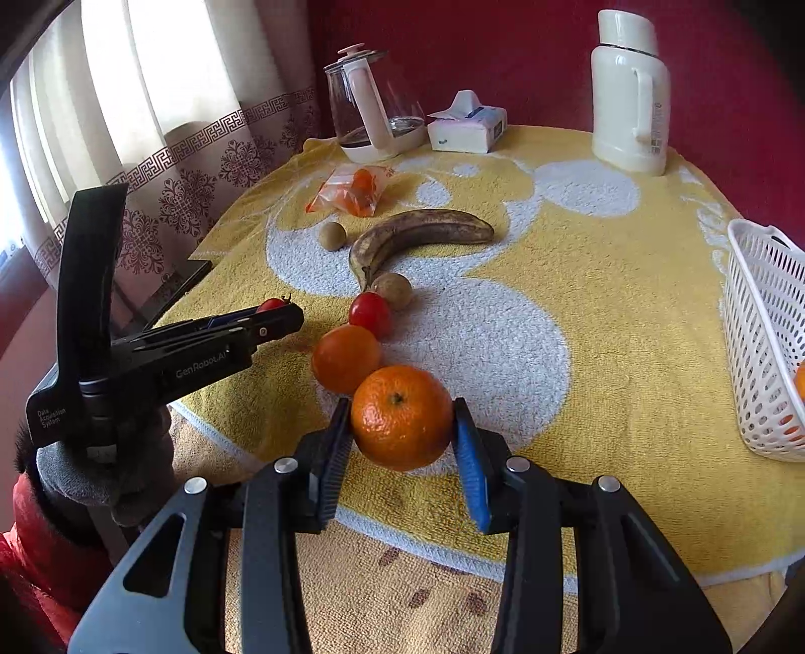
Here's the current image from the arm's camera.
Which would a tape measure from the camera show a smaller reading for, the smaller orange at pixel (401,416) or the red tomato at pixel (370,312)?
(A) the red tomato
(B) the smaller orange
(B)
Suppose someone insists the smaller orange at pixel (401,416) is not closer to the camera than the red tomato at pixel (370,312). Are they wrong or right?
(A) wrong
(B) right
(A)
